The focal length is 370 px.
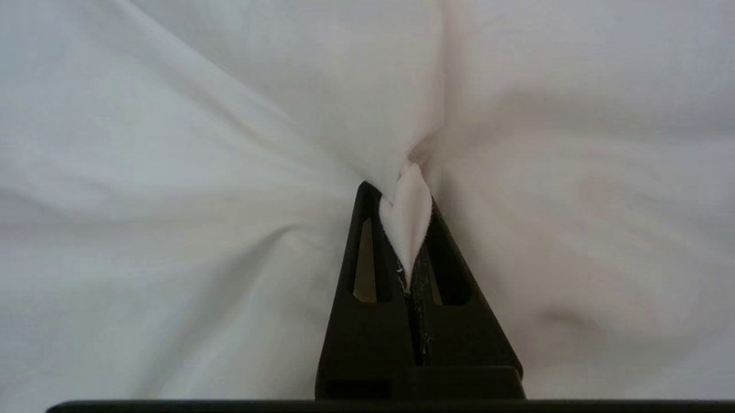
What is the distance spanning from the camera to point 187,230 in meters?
0.167

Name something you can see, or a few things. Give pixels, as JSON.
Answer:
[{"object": "white duvet", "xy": [201, 171]}]
